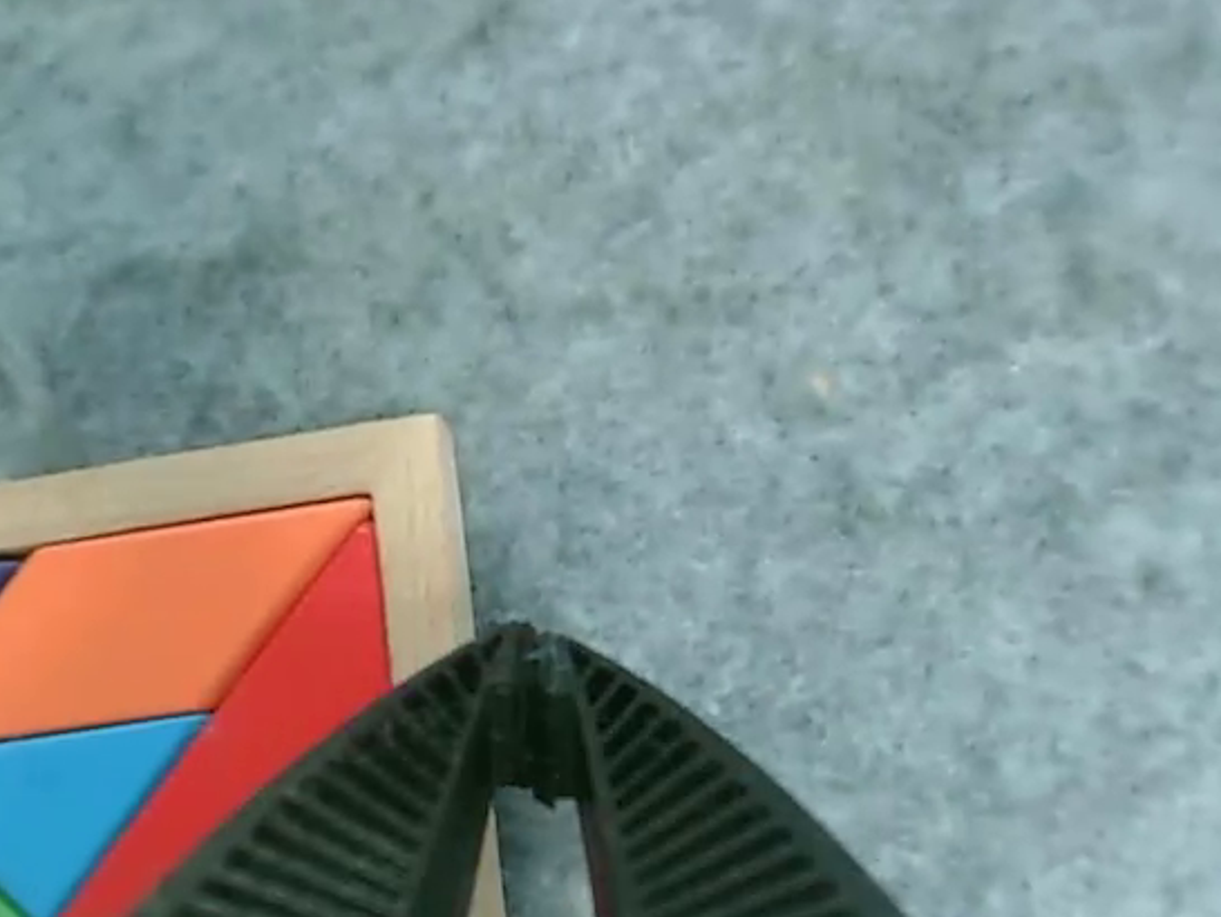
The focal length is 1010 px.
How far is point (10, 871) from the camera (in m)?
0.132
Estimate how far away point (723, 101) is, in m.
0.145
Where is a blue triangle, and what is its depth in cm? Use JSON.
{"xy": [36, 806], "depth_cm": 13.3}
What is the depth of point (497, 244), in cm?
14.6
